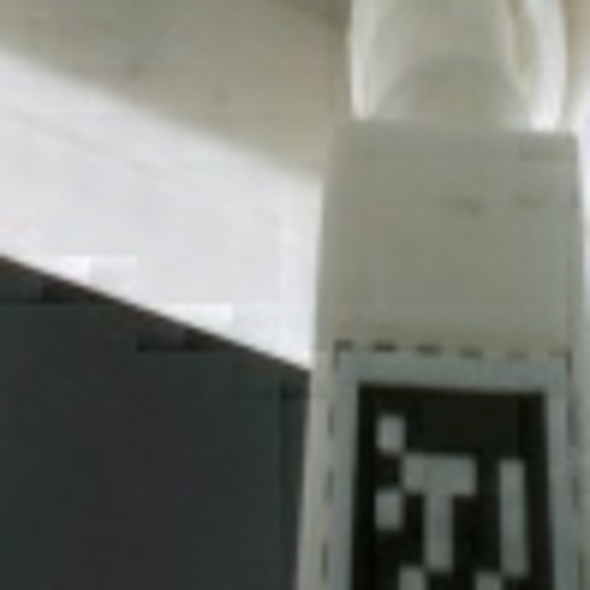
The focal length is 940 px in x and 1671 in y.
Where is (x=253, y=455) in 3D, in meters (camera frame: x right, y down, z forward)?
(-0.010, 0.022, 0.232)

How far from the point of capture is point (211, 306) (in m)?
0.171

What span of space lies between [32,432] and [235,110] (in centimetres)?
10.4

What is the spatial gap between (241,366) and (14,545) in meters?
0.080

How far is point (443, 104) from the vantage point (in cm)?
9.6

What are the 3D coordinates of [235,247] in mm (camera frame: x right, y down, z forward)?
(-10, -5, 164)

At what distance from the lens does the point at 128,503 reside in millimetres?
247

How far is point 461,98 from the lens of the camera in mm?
96

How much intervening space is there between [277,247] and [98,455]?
94mm

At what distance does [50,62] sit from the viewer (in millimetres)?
156

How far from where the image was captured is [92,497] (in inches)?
9.73

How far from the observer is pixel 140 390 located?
227mm

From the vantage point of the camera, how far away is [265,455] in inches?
9.12

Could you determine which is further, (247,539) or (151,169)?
(247,539)

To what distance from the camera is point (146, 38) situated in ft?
0.529

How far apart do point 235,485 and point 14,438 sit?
54 mm

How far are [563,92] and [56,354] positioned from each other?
0.131 metres

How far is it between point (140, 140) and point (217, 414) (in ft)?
0.250

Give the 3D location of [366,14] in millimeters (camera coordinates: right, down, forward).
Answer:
(10, -22, 129)
